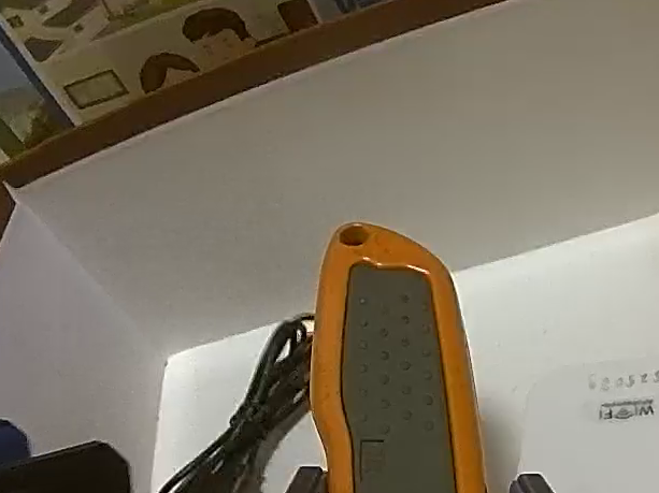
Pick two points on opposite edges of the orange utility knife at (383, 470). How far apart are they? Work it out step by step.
Physical size: about 2.6 cm
Endpoints: (326, 476), (482, 461)
Size in pixels = sqrt((482 - 326)^2 + (476 - 461)^2) = 157 px
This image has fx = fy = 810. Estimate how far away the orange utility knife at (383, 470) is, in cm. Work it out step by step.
Depth = focal length * physical size / size in pixels = 810 * 2.6 / 157 = 13.4 cm
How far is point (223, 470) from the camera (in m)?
0.27
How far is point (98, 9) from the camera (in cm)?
24.8
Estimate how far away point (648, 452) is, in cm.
19.4
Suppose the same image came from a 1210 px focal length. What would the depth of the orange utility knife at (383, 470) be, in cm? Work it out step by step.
Depth = focal length * physical size / size in pixels = 1210 * 2.6 / 157 = 20.0 cm
